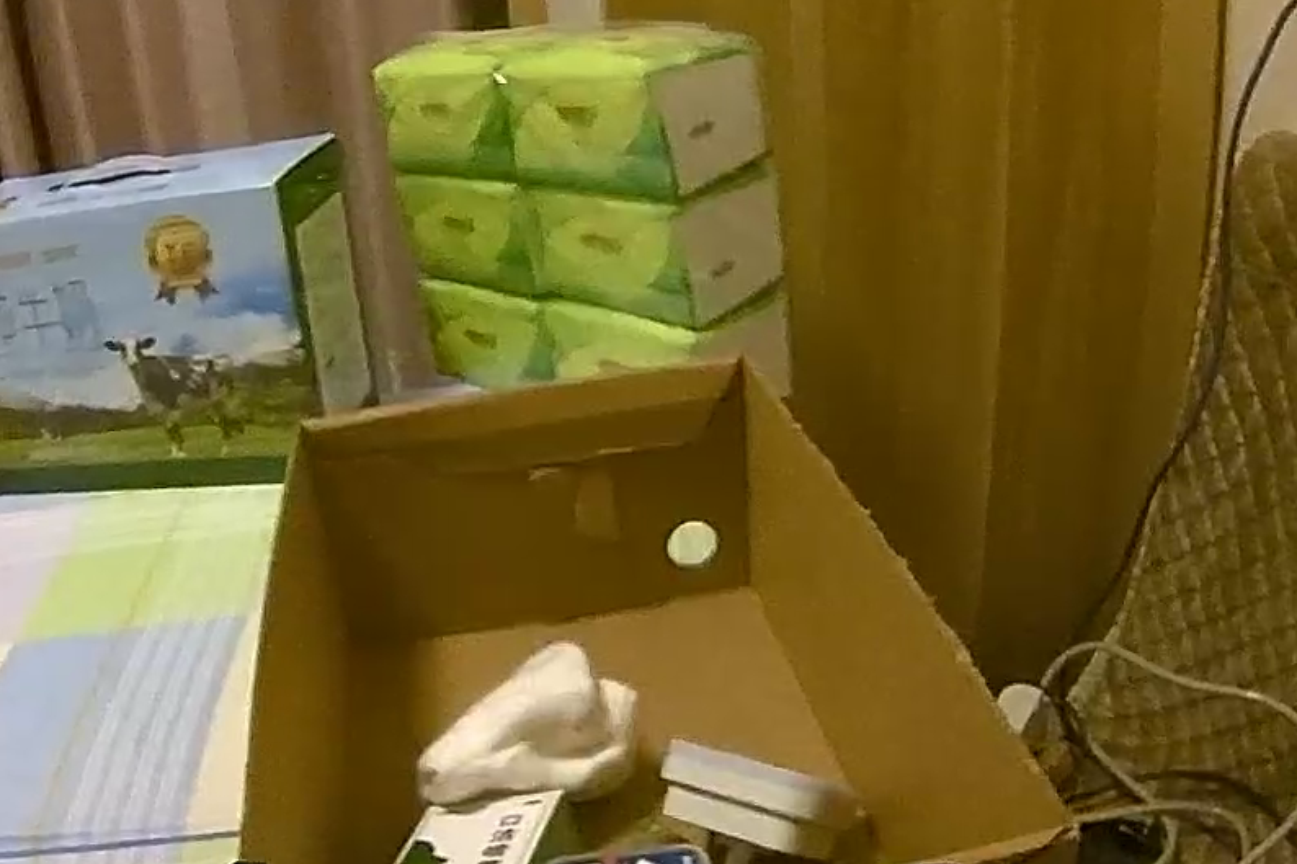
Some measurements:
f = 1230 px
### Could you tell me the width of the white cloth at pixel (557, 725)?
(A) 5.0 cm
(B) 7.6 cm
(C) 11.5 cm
(A)

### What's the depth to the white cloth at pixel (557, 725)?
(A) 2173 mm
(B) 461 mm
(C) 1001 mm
(B)

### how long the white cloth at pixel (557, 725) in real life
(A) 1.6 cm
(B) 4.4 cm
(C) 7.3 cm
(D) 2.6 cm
(C)

